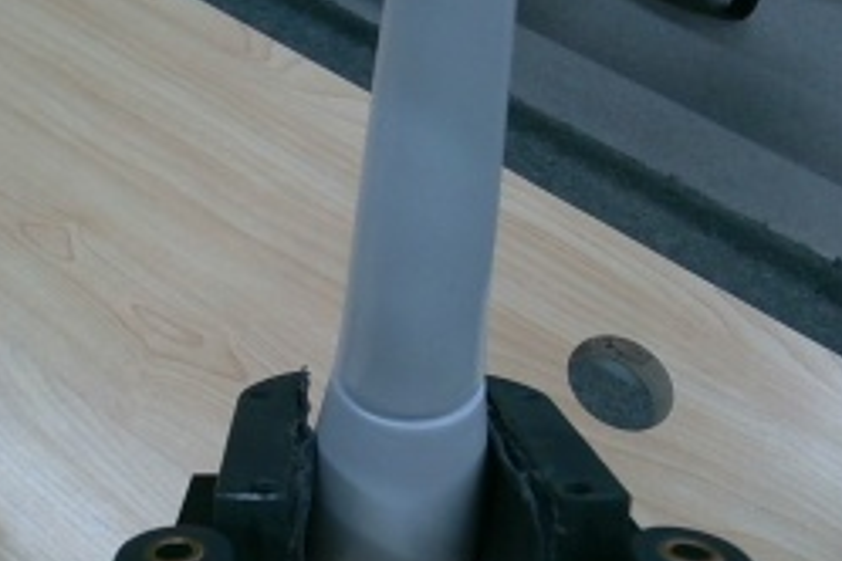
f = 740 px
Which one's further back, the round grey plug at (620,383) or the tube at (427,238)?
the round grey plug
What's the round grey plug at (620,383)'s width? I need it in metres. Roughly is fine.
0.05 metres
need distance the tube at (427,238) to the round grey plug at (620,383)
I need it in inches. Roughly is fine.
11 inches
